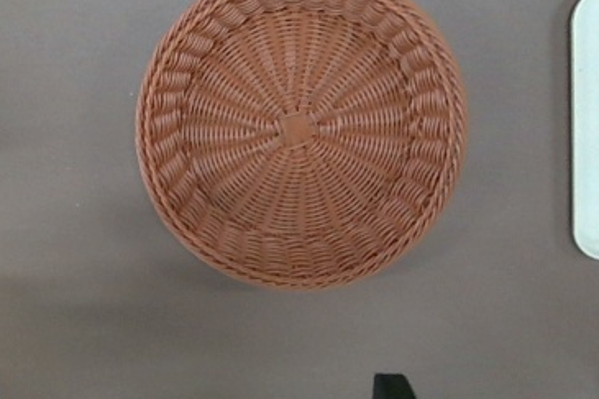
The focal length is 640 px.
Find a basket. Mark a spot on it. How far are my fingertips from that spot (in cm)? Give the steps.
Where the fingertips would meet: at (190, 383), depth: about 16.3 cm
Basket: at (304, 104), depth: about 59.8 cm
Ahead = object depth - fingertip depth = 59.8 - 16.3 = 43.5 cm
Right of the fingertips: about 7.5 cm
Down from the fingertips: about -12.3 cm
Total distance = sqrt(ahead^2 + right^2 + down^2) = sqrt(43.5^2 + 7.5^2 + (-12.3)^2) = 45.8 cm
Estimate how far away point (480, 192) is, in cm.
62.7
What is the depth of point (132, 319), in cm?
66.6
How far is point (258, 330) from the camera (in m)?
0.664
